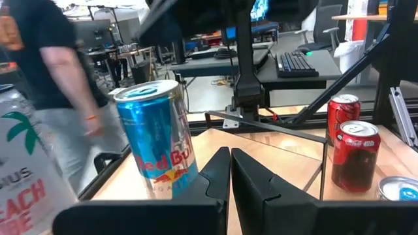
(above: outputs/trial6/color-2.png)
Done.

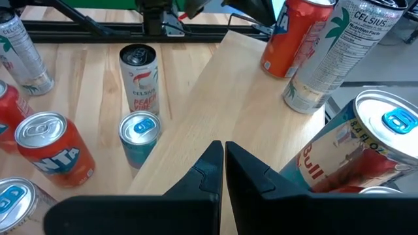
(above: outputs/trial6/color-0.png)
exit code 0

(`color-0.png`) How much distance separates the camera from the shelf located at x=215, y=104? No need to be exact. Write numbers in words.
One foot.
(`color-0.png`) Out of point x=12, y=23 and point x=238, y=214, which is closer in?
Point x=238, y=214.
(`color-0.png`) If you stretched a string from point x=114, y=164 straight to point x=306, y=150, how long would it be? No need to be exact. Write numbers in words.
One foot.
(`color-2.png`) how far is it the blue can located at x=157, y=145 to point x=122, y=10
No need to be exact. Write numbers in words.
Eighteen feet.
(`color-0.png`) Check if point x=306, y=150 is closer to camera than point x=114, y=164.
Yes.
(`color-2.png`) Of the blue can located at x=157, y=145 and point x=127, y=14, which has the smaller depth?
The blue can located at x=157, y=145.
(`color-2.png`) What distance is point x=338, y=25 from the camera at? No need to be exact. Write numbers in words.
Eleven feet.
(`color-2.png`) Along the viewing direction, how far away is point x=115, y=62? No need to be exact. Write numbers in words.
Thirteen feet.
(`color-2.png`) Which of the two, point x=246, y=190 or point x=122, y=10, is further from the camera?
Point x=122, y=10.
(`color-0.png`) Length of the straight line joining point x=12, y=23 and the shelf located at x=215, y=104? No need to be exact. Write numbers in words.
One foot.
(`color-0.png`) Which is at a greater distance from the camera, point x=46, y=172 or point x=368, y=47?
Point x=46, y=172.
